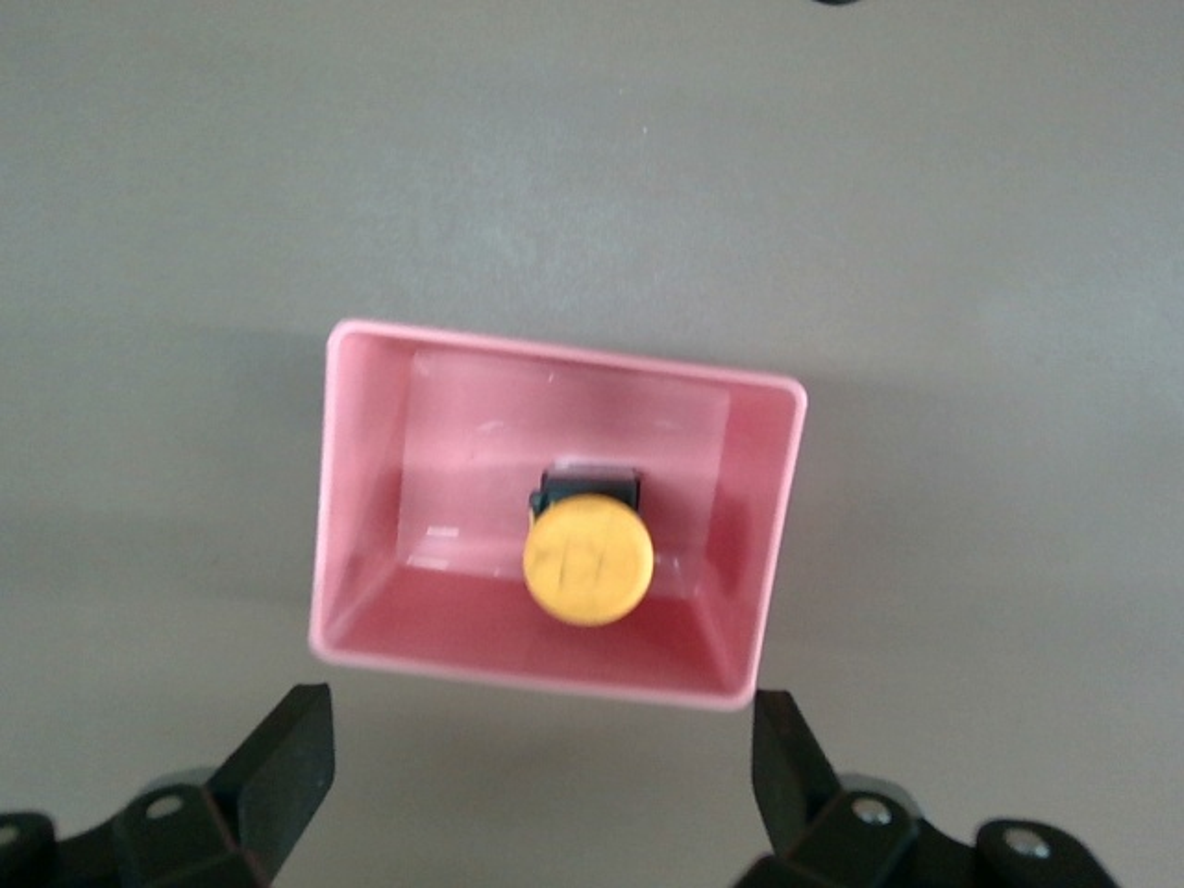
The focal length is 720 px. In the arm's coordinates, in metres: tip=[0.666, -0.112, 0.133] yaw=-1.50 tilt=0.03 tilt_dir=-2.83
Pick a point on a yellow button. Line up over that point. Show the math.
Yellow button: at (589, 550)
Where the gripper would land: (557, 621)
Gap right in the image ≈ 0.010 m
Gap up in the image ≈ 0.021 m
Image right, in the arm's axes = (cos(yaw), sin(yaw)) = (cos(-1.50), sin(-1.50)) = (0.071, -0.997)
Image up, in the arm's axes = (-sin(yaw), cos(yaw)) = (0.997, 0.071)
Move = gap right · image right + gap up · image up = 0.010 · (0.071, -0.997) + 0.021 · (0.997, 0.071) = (0.022, -0.008) m
Goal = tip + move = (0.666, -0.112) + (0.022, -0.008) = (0.688, -0.120) m
Distance to move = √(0.022² + (-0.008)²) = 0.023 m
Already lined up (within 0.02 m)? 0.023 ≥ 0.02, so no
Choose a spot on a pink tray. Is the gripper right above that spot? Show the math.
Pink tray: at (446, 424)
Where the gripper would land: (557, 621)
Gap right in the image ≈ -0.046 m
Gap up in the image ≈ 0.050 m
Image right, in the arm's axes = (cos(yaw), sin(yaw)) = (cos(-1.50), sin(-1.50)) = (0.071, -0.997)
Image up, in the arm's axes = (-sin(yaw), cos(yaw)) = (0.997, 0.071)
Move = gap right · image right + gap up · image up = -0.046 · (0.071, -0.997) + 0.050 · (0.997, 0.071) = (0.047, 0.049) m
Goal = tip + move = (0.666, -0.112) + (0.047, 0.049) = (0.713, -0.063) m
Distance to move = √(0.047² + 0.049²) = 0.068 m
Lined up (within 0.02 m)? 0.068 ≥ 0.02, so no
